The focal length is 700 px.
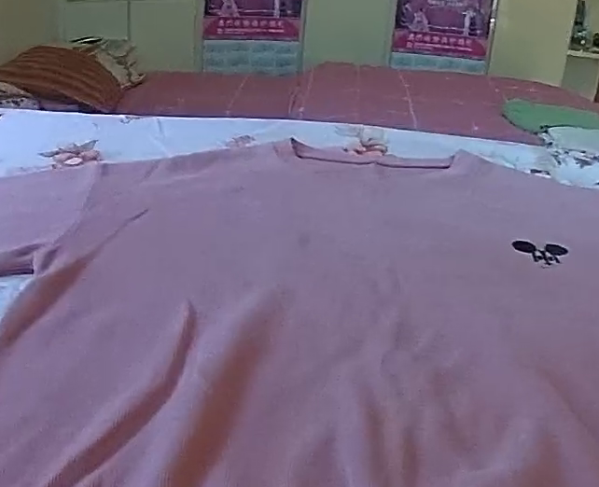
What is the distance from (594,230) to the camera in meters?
0.549

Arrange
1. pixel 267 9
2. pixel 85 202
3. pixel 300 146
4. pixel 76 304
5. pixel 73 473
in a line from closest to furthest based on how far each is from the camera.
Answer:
pixel 73 473 < pixel 76 304 < pixel 85 202 < pixel 300 146 < pixel 267 9

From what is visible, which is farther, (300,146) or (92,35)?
(92,35)

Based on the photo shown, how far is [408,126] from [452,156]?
0.974 metres

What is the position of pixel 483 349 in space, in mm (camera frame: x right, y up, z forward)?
(107, -61, 391)

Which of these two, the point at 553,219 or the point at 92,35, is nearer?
the point at 553,219

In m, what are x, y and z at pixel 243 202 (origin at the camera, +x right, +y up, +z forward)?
(-0.046, 0.033, 0.563)

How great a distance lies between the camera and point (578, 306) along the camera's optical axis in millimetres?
439

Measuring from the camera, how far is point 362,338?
400 mm

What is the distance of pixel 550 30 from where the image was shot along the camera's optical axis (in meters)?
2.624

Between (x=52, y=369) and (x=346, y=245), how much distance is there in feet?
0.753

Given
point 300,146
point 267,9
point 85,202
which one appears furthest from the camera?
point 267,9

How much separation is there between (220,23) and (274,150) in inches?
83.82

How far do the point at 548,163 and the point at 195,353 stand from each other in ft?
1.550

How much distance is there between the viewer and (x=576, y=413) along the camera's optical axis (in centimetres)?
33.9

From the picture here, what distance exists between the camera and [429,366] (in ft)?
1.235

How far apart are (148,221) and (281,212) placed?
0.103 m

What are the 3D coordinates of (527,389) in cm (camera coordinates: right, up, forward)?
(12.3, -7.8, 35.8)

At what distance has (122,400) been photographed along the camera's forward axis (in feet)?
1.115

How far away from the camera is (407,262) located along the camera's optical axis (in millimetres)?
484

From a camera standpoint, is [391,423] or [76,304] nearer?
[391,423]

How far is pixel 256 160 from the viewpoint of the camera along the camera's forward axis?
64.7 cm

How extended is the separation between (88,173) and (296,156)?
0.639 feet
